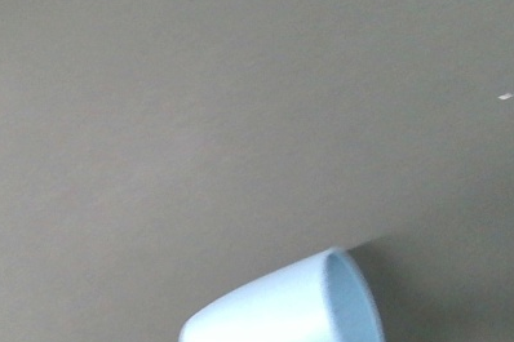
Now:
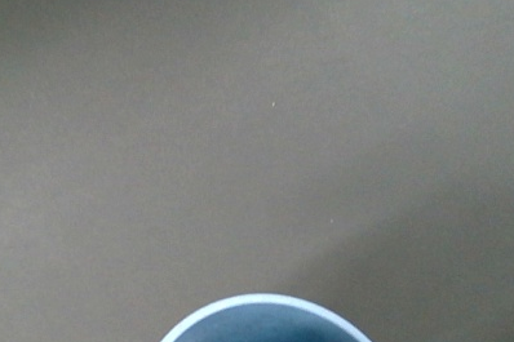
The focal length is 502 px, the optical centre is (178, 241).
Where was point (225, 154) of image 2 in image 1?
[150, 8]
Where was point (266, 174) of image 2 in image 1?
[188, 24]
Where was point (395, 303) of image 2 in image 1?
[323, 158]
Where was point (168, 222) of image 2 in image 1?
[106, 82]
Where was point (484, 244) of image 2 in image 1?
[435, 81]
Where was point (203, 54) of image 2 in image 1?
out of view
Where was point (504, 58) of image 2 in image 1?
out of view
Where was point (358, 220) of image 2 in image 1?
[280, 63]
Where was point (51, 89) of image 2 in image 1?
out of view
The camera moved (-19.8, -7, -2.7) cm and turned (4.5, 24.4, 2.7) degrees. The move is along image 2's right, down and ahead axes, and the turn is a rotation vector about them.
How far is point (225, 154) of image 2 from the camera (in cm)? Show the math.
In image 1: (150, 8)
Lens distortion: small
Without the rotation = (150, 8) rotated by (-4.5, -24.4, -2.7) degrees = (-91, 36)
Shift in x = -91 - 225 = -316 px
Pixels from centre = -91 - 178 = -269 px
Depth = (focal length * move right - pixels from centre * move ahead) / shift = (502 * (-19.8) - (-269) * (-2.7)) / (-316) = (-9939.6 - 726.3) / (-316) = -10665.9 / (-316) = 33.8 cm
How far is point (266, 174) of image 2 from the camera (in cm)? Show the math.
In image 1: (188, 24)
Lens distortion: small
Without the rotation = (188, 24) rotated by (-4.5, -24.4, -2.7) degrees = (-45, 58)
Shift in x = -45 - 266 = -311 px
Pixels from centre = -45 - 178 = -223 px
Depth = (focal length * move right - pixels from centre * move ahead) / shift = (502 * (-19.8) - (-223) * (-2.7)) / (-311) = (-9939.6 - 602.1) / (-311) = -10541.7 / (-311) = 33.9 cm
